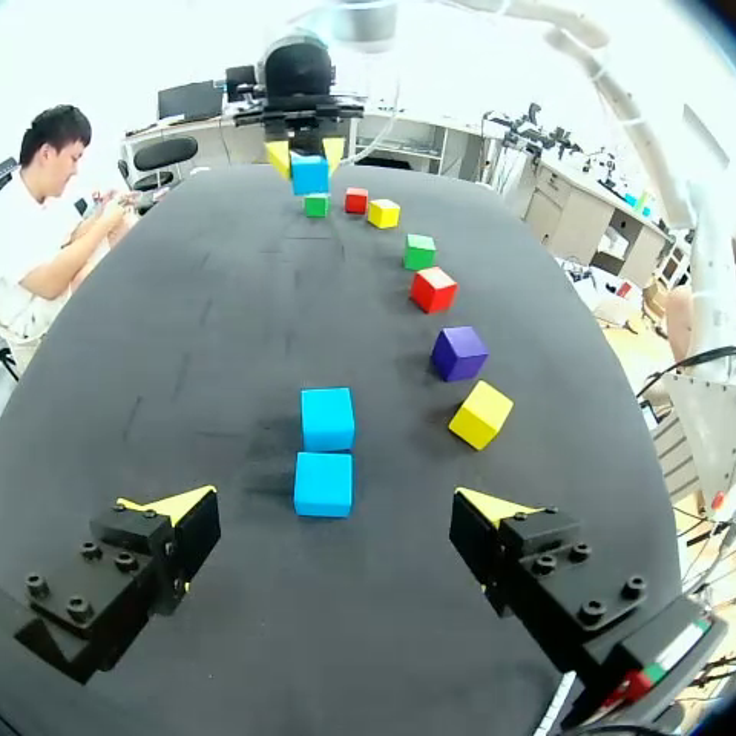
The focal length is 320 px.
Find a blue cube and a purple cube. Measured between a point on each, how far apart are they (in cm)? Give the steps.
Blue cube: pixel (324, 476), depth ~ 17.1 cm
Purple cube: pixel (460, 353), depth ~ 22.9 cm
Gap in the image plane ~ 12.3 cm
Depth gap = 22.9 - 17.1 = 5.8 cm
Distance = sqrt(gap in the image plane**2 + depth gap**2) = sqrt(12.3**2 + 5.8**2) = 13.6 cm
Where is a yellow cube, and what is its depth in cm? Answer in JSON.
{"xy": [477, 422], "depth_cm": 19.8}
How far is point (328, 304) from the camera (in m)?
0.300
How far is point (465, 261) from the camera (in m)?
0.368
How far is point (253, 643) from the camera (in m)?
0.131
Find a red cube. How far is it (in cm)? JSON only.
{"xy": [433, 287], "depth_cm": 27.9}
